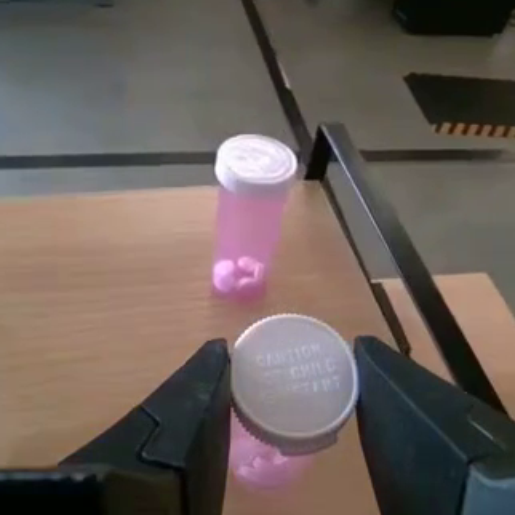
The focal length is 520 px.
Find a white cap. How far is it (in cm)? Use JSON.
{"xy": [295, 371], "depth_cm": 9.9}
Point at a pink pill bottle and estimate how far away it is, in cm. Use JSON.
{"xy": [256, 160], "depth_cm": 17.0}
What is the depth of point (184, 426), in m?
0.067
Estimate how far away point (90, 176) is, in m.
1.730
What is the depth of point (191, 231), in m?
0.231
